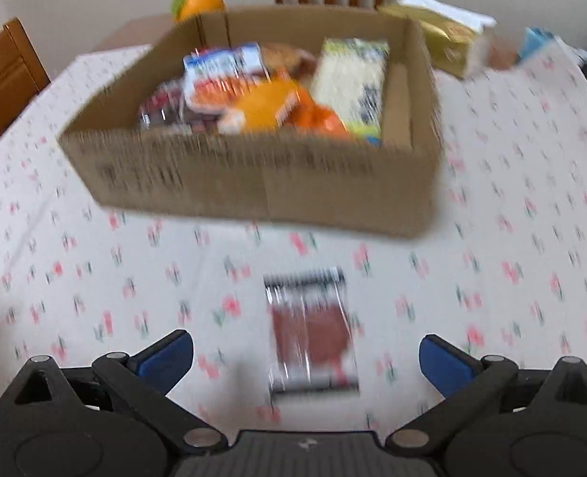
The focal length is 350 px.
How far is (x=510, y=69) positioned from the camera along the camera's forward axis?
0.396 m

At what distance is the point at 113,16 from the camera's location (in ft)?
3.851

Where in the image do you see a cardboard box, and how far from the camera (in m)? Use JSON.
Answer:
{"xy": [272, 180], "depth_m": 0.205}

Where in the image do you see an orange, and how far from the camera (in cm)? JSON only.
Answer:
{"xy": [199, 2], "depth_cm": 42.1}

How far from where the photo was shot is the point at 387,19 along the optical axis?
0.320 metres

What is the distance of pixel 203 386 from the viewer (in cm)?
18.4

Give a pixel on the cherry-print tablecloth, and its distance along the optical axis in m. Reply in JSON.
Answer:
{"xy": [532, 270], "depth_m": 0.215}

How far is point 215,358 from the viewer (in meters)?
0.194

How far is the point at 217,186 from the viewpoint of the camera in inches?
8.57

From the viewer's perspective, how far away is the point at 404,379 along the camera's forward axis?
181mm

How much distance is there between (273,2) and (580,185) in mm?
1212

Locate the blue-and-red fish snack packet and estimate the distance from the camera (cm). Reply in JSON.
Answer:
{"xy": [220, 76], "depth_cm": 29.0}

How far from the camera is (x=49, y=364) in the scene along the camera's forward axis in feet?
0.235

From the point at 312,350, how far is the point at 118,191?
0.590ft

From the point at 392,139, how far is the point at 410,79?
0.104 meters

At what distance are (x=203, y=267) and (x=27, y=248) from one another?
178 millimetres

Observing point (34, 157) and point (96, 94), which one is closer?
point (96, 94)

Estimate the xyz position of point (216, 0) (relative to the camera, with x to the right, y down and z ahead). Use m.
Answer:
(-0.120, -0.359, 0.434)

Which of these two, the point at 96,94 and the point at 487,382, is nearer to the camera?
the point at 487,382

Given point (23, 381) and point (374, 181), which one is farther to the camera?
point (374, 181)

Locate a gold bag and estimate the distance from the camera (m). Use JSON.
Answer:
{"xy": [442, 35], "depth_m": 0.336}

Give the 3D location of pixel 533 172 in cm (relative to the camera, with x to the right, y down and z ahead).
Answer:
(22.7, -6.6, 27.4)
